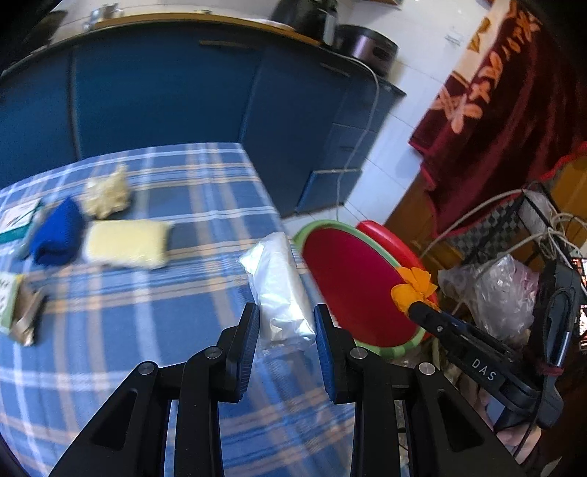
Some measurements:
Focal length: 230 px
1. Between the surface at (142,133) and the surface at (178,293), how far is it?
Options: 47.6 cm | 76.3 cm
47.6 cm
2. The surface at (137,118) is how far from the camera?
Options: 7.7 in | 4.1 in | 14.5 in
14.5 in
